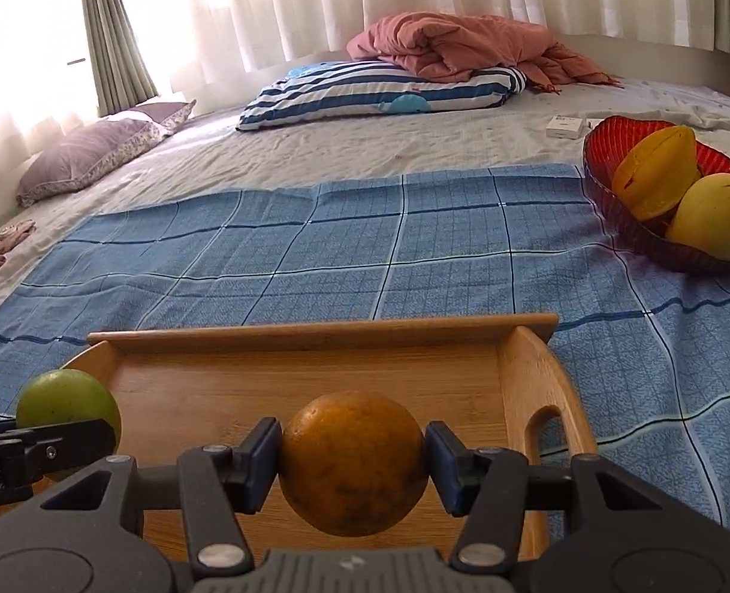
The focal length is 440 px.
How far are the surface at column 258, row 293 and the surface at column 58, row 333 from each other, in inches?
9.0 inches.
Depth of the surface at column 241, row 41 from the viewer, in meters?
1.368 meters.
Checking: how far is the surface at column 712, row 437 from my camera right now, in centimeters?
18.4 centimeters.
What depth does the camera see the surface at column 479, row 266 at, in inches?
14.7 inches.
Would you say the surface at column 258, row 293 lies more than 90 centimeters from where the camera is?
Nope.
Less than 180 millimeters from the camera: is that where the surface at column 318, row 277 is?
Nope.
